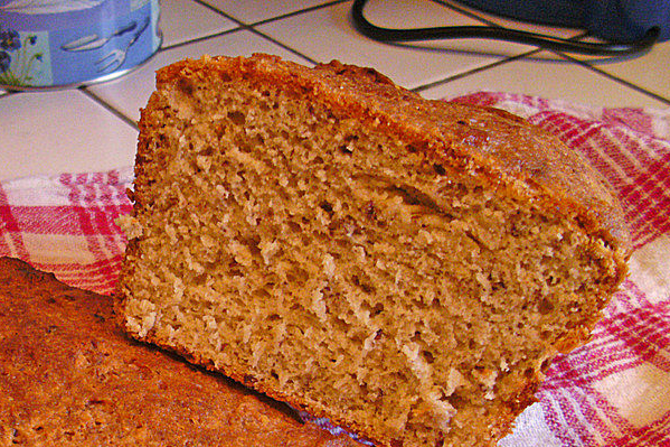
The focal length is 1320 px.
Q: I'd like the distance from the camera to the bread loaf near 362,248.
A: 28.8 cm
